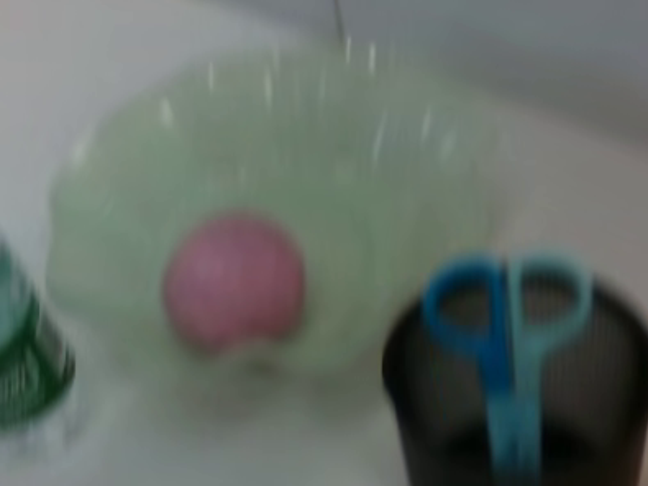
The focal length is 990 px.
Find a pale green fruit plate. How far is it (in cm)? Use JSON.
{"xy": [348, 146], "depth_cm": 51.8}
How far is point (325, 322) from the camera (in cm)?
46.2
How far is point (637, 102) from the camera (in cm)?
47.7
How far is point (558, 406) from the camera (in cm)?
38.2
